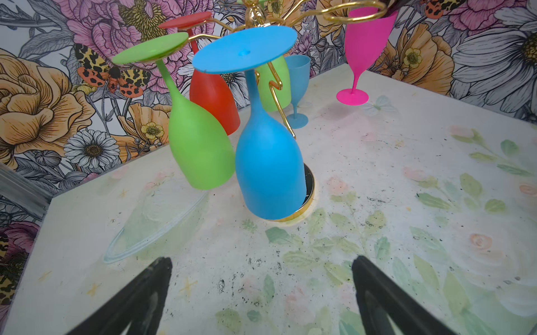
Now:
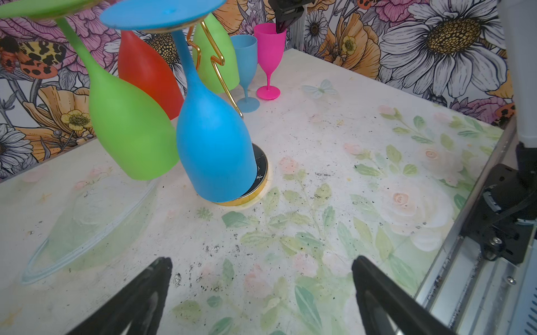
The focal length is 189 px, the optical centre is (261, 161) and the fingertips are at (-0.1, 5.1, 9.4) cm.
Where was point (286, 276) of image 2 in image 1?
[330, 306]
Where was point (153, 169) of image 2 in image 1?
[211, 181]
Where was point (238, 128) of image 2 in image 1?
[292, 151]
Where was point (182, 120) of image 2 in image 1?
[242, 142]
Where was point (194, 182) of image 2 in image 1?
[246, 197]
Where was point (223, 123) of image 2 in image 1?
[281, 146]
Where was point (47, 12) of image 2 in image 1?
[152, 56]
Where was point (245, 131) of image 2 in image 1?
[298, 153]
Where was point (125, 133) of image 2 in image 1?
[194, 148]
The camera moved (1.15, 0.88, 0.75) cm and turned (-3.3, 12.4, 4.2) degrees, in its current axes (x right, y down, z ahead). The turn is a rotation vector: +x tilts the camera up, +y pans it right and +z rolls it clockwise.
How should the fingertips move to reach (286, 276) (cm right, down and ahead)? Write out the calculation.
Same point in image 1: (330, 306)
Lens distortion: small
Without the rotation = (330, 306) rotated by (3.3, -12.4, -4.2) degrees = (294, 279)
Parallax in x = 294 - 286 = 8 px, too small to triangulate
Depth by eye: about 29.2 cm
Right of the camera: about 3.8 cm
Down from the camera: about 16.7 cm
From the fingertips = (right, down, depth) - fingertips = (3.8, 16.7, 29.2) - (-0.1, 5.1, 9.4) = (3.9, 11.6, 19.8) cm
Would closing now pinch that exact spot? no
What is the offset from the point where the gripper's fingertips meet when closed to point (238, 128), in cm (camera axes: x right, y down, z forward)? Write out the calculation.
Same point in image 1: (292, 151)
Lens distortion: small
Without the rotation = (292, 151) rotated by (3.3, -12.4, -4.2) degrees = (250, 139)
Parallax in x = 250 - 238 = 12 px
Pixels from centre = 250 - 261 = -11 px
Depth = (focal length * move right - pixels from centre * move ahead) / parallax = (189 * 1.15 - (-11) * 0.75) / 12 = (217.35 - (-8.25)) / 12 = 225.6 / 12 = 18.8 cm
Right of the camera: about -2.4 cm
Down from the camera: about -3.1 cm
From the fingertips = (right, down, depth) - fingertips = (-2.4, -3.1, 18.8) - (-0.1, 5.1, 9.4) = (-2.3, -8.2, 9.4) cm
Would closing now pinch that exact spot? no
